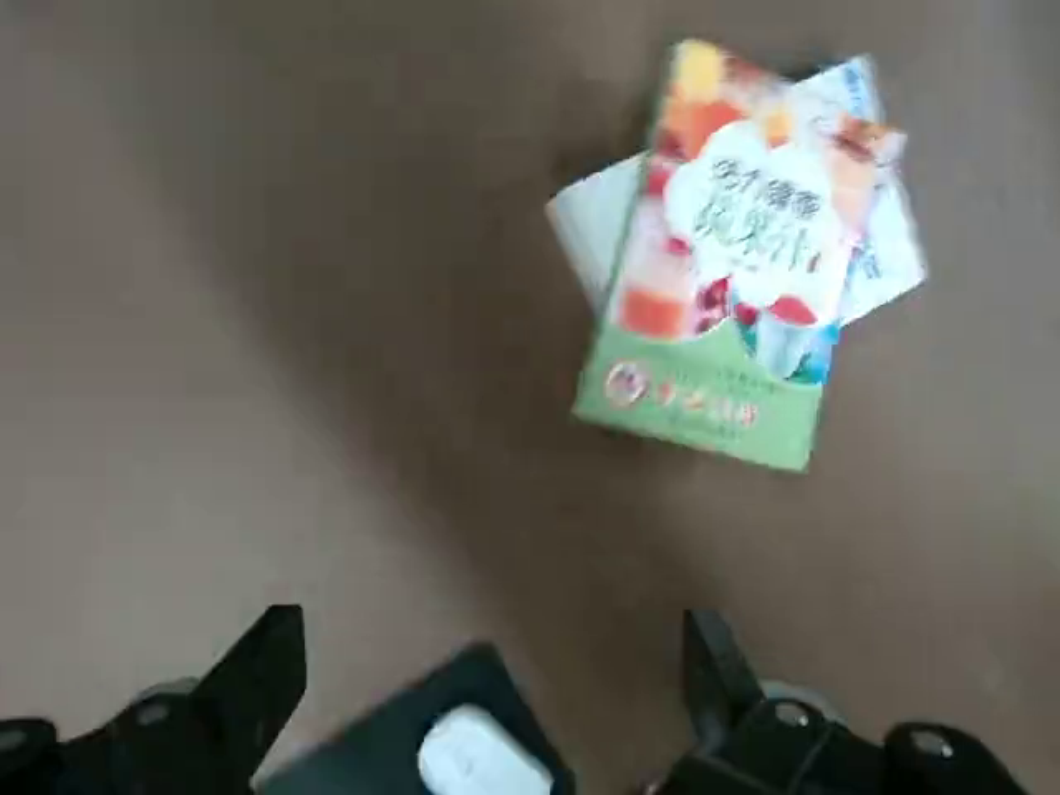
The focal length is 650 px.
Q1. Length of the floral book at (759, 174)?
(a) 5cm
(b) 25cm
(c) 11cm
A1. b

Q2. Please report the distance between the lens and the floral book at (759, 174).
(a) 75cm
(b) 14cm
(c) 25cm
(d) 43cm
A2. d

